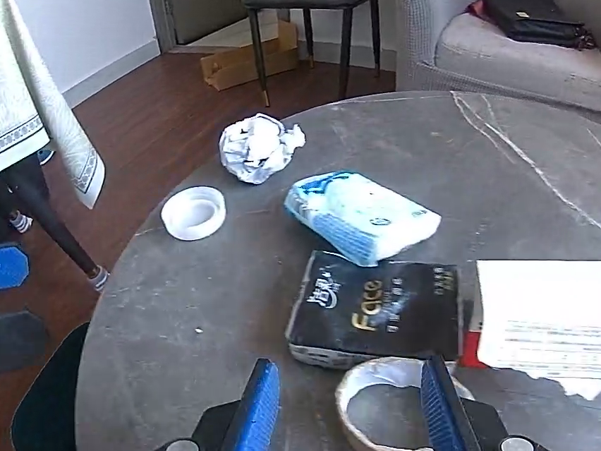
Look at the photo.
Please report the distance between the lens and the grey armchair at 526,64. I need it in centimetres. Depth: 90.4 centimetres.
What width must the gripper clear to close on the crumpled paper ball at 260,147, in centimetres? About 5.1 centimetres across.
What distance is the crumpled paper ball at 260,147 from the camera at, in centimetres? 26.7 centimetres or so.
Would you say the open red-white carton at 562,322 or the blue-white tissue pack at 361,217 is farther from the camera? The blue-white tissue pack, by depth.
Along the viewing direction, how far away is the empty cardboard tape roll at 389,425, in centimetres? I'd estimate 17.0 centimetres.
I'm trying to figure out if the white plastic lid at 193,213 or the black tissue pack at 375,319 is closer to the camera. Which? It looks like the black tissue pack is nearer.
